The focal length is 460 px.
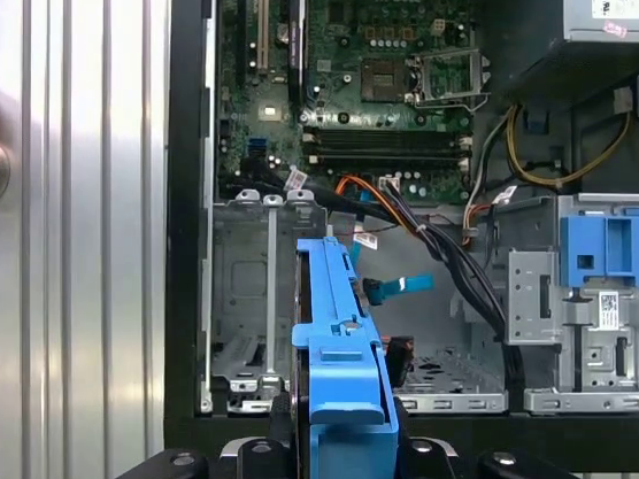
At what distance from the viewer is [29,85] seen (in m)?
0.447

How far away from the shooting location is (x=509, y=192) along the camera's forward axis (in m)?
0.373

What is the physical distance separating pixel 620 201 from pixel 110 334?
0.442m

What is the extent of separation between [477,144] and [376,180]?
11.4cm

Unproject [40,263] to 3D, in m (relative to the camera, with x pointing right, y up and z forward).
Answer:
(-0.277, -0.024, 0.440)

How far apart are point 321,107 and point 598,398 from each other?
32.5 centimetres

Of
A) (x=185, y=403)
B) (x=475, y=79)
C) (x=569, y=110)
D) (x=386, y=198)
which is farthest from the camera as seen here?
(x=569, y=110)

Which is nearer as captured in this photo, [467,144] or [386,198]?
[386,198]

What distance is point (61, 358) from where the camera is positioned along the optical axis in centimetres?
43.8

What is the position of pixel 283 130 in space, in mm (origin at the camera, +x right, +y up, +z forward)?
(-35, 105, 439)

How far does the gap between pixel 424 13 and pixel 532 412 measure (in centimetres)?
37.0

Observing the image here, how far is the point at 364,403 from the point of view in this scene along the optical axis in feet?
0.363

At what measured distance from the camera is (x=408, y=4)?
450mm

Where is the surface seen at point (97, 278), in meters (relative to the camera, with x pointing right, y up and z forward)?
(-0.221, -0.039, 0.443)

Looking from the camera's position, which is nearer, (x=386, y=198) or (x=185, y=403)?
(x=185, y=403)

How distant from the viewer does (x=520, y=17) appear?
0.370m

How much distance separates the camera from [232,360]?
0.342 m

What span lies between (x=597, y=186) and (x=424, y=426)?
279mm

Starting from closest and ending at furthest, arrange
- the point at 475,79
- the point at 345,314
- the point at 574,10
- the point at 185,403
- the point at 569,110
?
the point at 345,314, the point at 185,403, the point at 574,10, the point at 475,79, the point at 569,110

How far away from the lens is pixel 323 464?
109mm

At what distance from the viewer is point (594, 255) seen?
0.962 ft

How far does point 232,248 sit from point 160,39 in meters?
0.225
